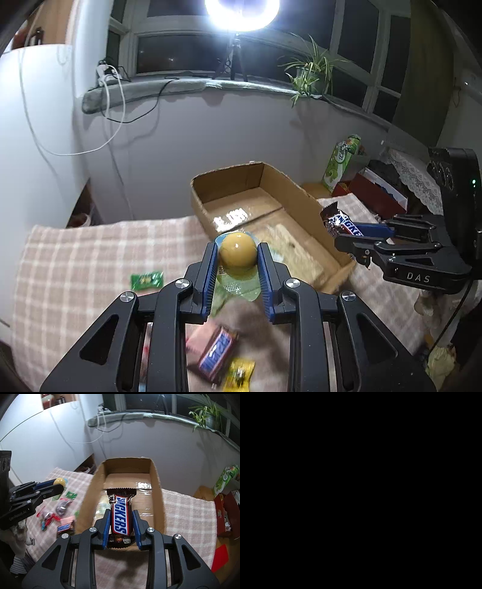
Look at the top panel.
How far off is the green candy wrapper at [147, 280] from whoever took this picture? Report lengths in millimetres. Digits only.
208
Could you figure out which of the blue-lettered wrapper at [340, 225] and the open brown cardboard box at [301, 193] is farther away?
open brown cardboard box
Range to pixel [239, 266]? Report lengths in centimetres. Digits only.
10.7
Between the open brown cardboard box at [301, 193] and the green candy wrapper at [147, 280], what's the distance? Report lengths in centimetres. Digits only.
27.9
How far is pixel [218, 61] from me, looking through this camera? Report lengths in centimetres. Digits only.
103.1
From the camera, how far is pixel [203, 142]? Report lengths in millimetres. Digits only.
625
